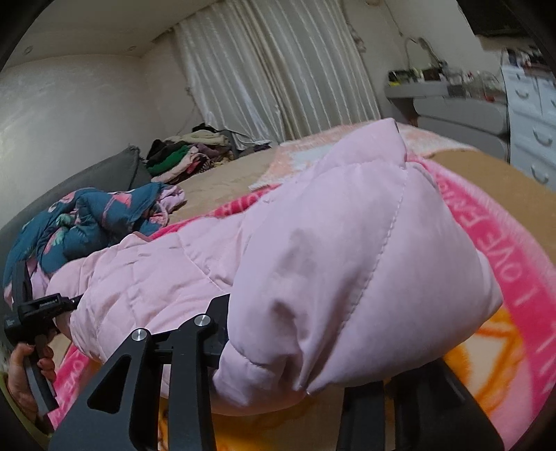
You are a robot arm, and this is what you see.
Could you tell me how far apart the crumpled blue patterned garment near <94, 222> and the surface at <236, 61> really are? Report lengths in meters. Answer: Looks like 2.397 meters.
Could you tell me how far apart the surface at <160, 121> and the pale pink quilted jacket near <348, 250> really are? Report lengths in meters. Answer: Looks like 3.256 meters.
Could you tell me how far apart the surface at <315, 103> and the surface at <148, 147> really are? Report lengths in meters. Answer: Looks like 2.095 meters.
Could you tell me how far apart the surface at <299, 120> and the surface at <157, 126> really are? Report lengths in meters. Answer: Looks like 1.921 meters.
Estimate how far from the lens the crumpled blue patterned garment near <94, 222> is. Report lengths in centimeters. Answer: It's about 64.6 centimeters away.
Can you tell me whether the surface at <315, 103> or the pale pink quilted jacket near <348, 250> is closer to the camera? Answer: The pale pink quilted jacket near <348, 250>.
